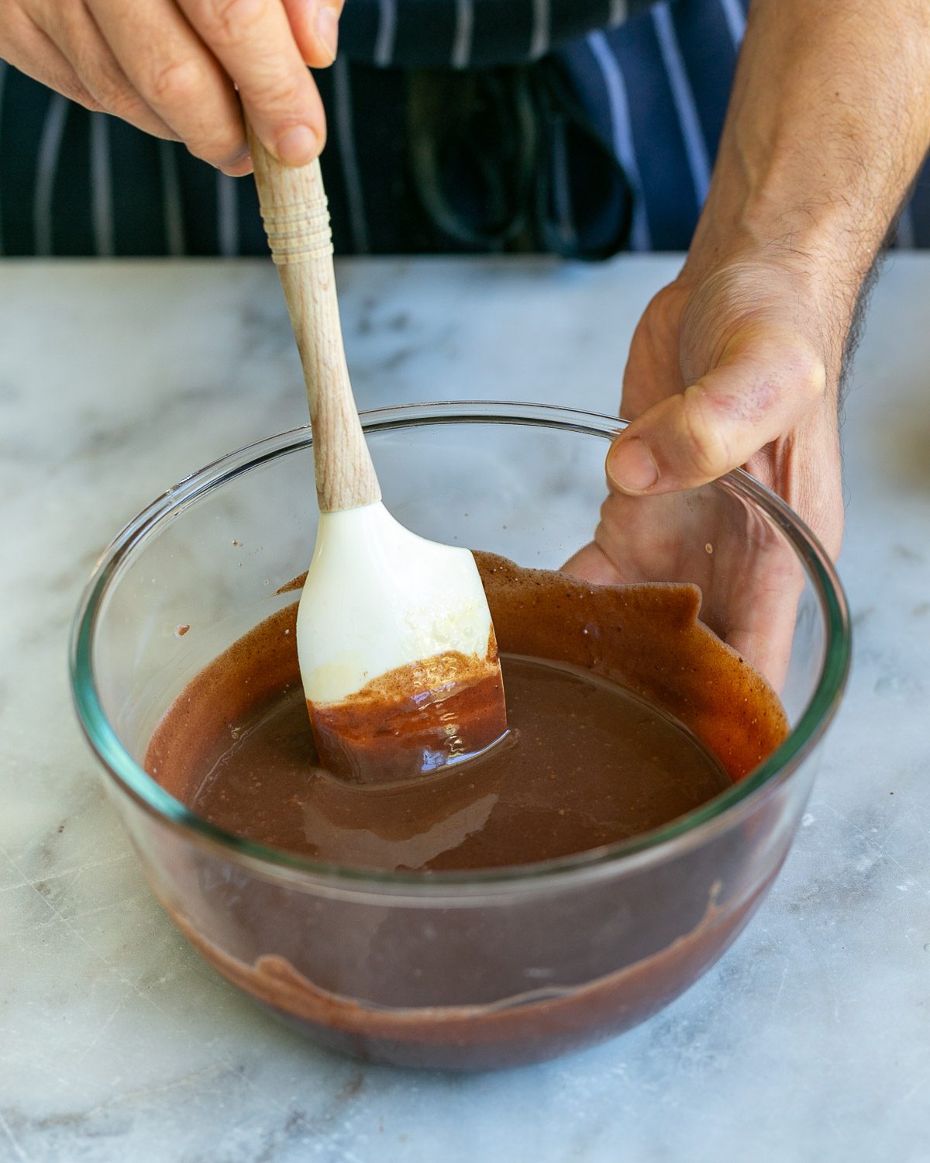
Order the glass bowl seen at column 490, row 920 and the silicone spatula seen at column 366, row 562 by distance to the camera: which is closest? glass bowl
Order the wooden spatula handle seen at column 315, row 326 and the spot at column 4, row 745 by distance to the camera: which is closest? wooden spatula handle seen at column 315, row 326
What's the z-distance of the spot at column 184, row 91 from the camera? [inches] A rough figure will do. 22
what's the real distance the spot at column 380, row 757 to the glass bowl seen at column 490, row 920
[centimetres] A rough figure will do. 14
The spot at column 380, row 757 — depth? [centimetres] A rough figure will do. 60
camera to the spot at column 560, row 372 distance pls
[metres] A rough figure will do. 0.84
